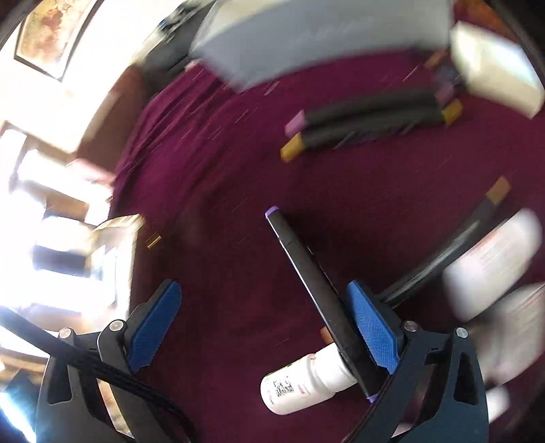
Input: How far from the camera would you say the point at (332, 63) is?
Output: 17.5 centimetres
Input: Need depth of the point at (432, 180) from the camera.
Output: 10.6 centimetres
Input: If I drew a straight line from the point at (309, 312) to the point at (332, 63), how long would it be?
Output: 24.9 centimetres
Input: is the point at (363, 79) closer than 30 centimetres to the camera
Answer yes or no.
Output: yes
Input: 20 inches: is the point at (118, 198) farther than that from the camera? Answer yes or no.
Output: no
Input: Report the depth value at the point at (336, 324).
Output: 9.3 centimetres
